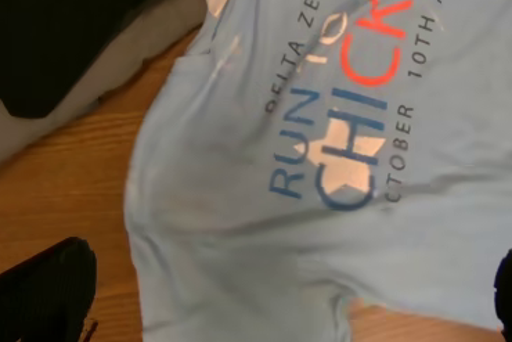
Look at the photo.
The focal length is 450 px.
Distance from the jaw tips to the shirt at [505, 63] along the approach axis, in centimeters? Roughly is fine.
34 cm
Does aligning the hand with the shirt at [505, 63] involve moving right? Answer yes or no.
yes
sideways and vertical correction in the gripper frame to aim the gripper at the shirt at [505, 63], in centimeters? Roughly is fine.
20 cm right and 8 cm down
